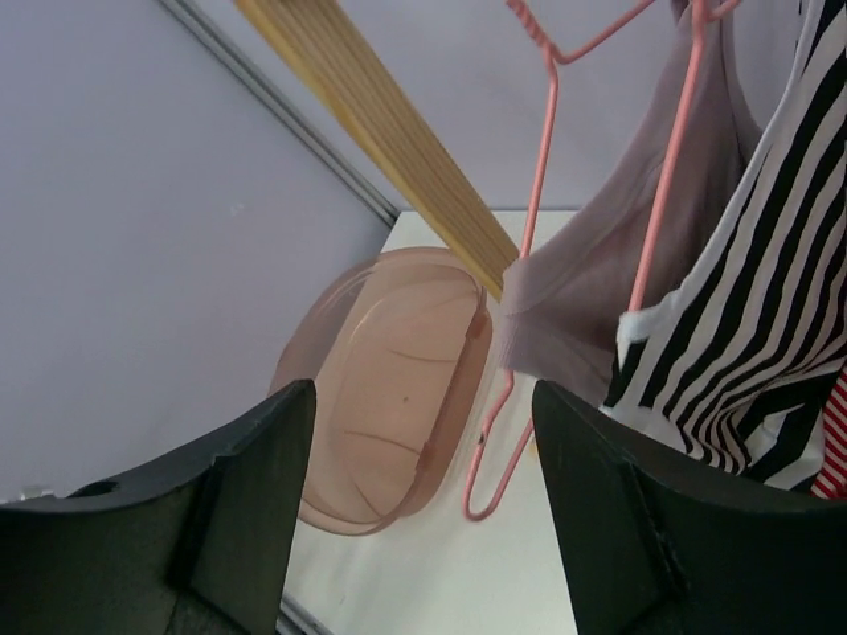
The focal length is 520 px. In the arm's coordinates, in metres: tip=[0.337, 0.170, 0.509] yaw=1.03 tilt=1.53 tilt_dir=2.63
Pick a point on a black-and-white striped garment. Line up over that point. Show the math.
Black-and-white striped garment: at (728, 369)
Where the gripper would land: (717, 613)
Offset right in the image: about 0.080 m
Offset up in the image: about 0.081 m
Image right, in the arm's axes = (cos(yaw), sin(yaw)) = (cos(1.03), sin(1.03)) = (0.515, 0.857)
Image up, in the arm's axes = (-sin(yaw), cos(yaw)) = (-0.857, 0.515)
Move = offset right * image right + offset up * image up = 0.080 * (0.515, 0.857) + 0.081 * (-0.857, 0.515) = (-0.028, 0.110) m
Target = tip + move = (0.337, 0.170) + (-0.028, 0.110) = (0.309, 0.280) m
Distance to move = sqrt((-0.028)^2 + 0.110^2) = 0.114 m
Lined up to begin with (within 0.02 m)? 0.114 >= 0.02, so no
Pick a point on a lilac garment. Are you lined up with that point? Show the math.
Lilac garment: at (565, 294)
Where the gripper would land: (717, 613)
Offset right in the image: about 0.021 m, ignoring height (the point only appears left of the landing spot because of the viewpoint)
Offset up in the image: about 0.101 m
Image right, in the arm's axes = (cos(yaw), sin(yaw)) = (cos(1.03), sin(1.03)) = (0.515, 0.857)
Image up, in the arm's axes = (-sin(yaw), cos(yaw)) = (-0.857, 0.515)
Move = offset right * image right + offset up * image up = 0.021 * (0.515, 0.857) + 0.101 * (-0.857, 0.515) = (-0.076, 0.070) m
Target = tip + move = (0.337, 0.170) + (-0.076, 0.070) = (0.261, 0.240) m
Distance to move = sqrt((-0.076)^2 + 0.070^2) = 0.103 m
Lined up (within 0.02 m)? 0.103 >= 0.02, so no
